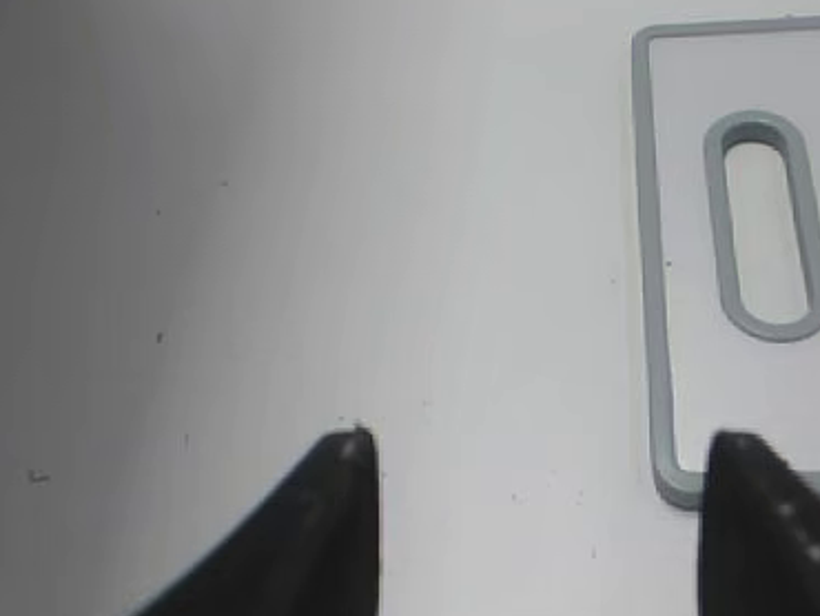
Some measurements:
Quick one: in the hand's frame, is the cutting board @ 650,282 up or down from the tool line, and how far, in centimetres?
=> It's 8.9 centimetres down in the gripper's frame.
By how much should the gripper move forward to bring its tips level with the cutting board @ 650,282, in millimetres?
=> Roughly 266 millimetres ahead of the tips.
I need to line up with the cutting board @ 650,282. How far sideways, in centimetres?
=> About 4.6 centimetres right, I think.
